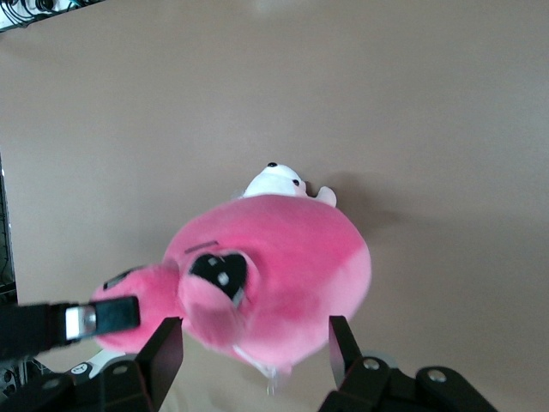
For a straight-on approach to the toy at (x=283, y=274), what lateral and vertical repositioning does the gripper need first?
15 millimetres to the right, 18 millimetres up
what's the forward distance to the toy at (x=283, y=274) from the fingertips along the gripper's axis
approximately 30 millimetres
